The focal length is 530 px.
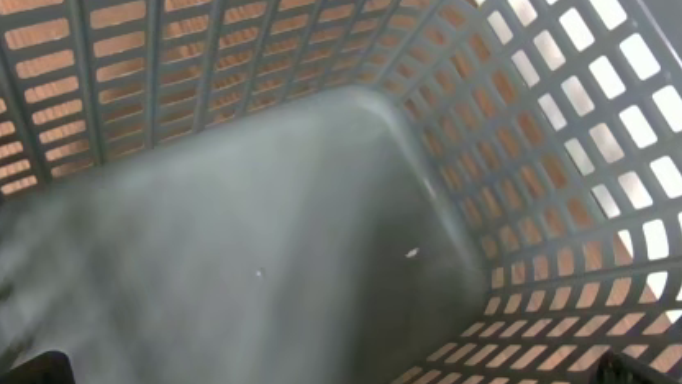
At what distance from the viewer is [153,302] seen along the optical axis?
36.8 centimetres

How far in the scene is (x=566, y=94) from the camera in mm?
360

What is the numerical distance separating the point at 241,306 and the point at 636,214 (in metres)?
0.276

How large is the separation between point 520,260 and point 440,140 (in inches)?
4.75

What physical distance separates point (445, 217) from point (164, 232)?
0.780 ft

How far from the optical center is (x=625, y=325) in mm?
310

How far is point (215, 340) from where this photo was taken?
376 mm

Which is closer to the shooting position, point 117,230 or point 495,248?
point 117,230

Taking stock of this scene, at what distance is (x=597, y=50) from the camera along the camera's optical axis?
334 mm

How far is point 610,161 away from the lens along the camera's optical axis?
350 mm

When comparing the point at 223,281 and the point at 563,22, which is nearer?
the point at 563,22

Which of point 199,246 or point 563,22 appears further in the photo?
point 199,246

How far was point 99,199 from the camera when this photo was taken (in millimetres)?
376

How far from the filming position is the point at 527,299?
0.409 metres

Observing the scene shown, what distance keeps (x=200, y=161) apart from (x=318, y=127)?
0.351 ft

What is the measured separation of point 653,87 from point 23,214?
1.330 ft

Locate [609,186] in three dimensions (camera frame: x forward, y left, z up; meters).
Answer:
(0.356, -0.177, 0.004)

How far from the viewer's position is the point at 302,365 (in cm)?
39.2

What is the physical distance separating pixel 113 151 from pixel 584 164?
0.325 m

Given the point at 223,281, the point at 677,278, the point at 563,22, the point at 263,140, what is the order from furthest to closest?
1. the point at 263,140
2. the point at 223,281
3. the point at 563,22
4. the point at 677,278

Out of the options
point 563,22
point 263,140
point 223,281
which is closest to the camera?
point 563,22

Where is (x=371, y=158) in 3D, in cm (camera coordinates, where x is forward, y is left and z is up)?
(47.0, -2.6, 3.0)

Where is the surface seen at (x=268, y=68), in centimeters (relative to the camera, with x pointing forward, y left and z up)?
(38.1, 5.3, 8.9)
